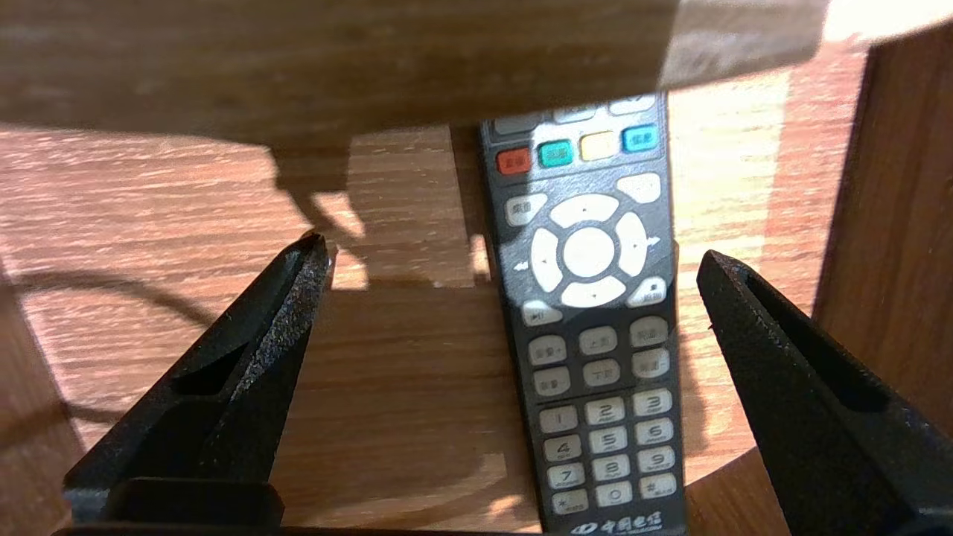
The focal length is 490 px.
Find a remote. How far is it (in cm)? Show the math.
Location: (584, 257)
Opposite edges: (507, 325), (675, 313)
Size in pixels = √((675 − 507)² + (325 − 313)²) = 168 px
Real size ≈ 4.7 cm
Distance from the camera = focal length × real size / size in pixels = 490 × 4.7 / 168 = 13.7 cm
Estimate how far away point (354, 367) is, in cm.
15.9
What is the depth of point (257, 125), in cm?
13.5
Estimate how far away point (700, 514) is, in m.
0.175
